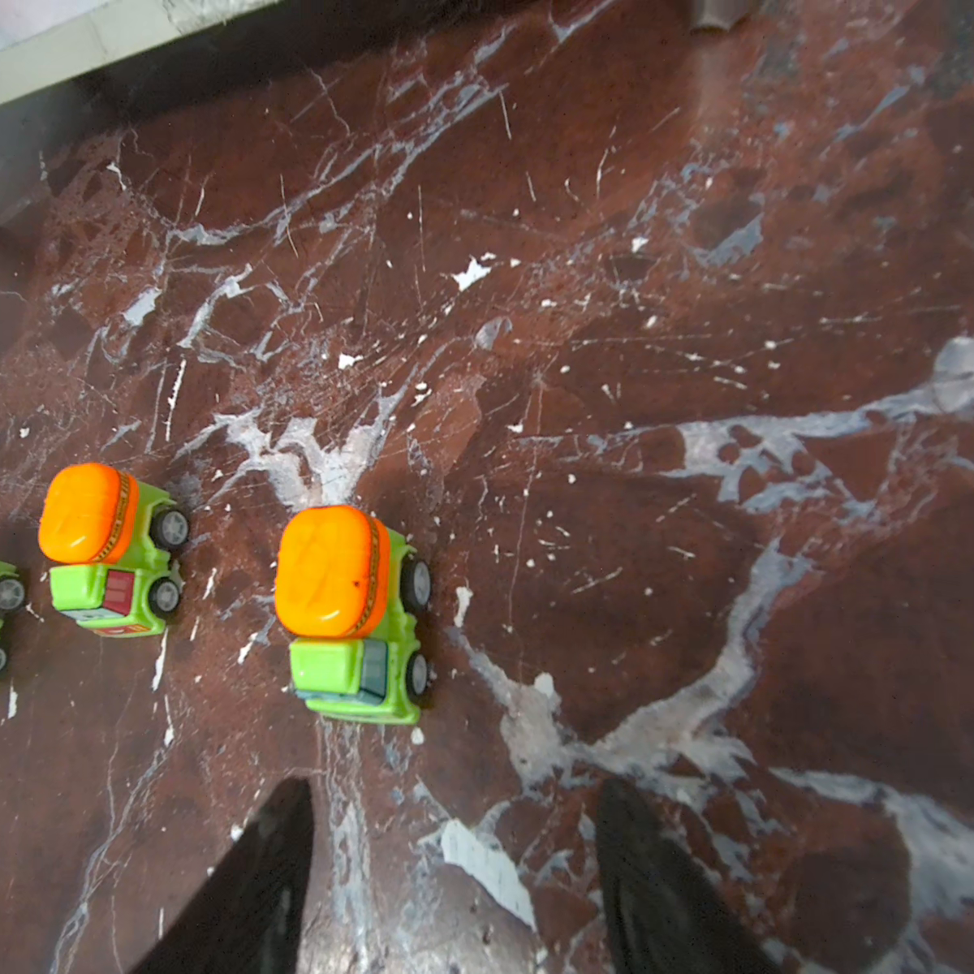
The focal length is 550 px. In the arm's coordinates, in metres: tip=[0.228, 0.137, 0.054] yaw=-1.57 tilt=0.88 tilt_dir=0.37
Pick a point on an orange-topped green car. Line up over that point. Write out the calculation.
Orange-topped green car: pixel (112, 525)
Spot straight below the gripper: (516, 772)
Offset right in the image ~ -0.116 m
Offset up in the image ~ 0.064 m
Image right, in the arm's axes = (cos(yaw), sin(yaw)) = (cos(-1.57), sin(-1.57)) = (0.001, -1.000)
Image up, in the arm's axes = (-sin(yaw), cos(yaw)) = (1.000, 0.001)
Move = offset right * image right + offset up * image up = -0.116 * (0.001, -1.000) + 0.064 * (1.000, 0.001) = (0.064, 0.116) m
Target = tip + move = (0.228, 0.137) + (0.064, 0.116) = (0.292, 0.253) m
Distance to move = sqrt(0.064**2 + 0.116**2) = 0.132 m
Lined up to begin with (within 0.02 m)? 0.132 >= 0.02, so no
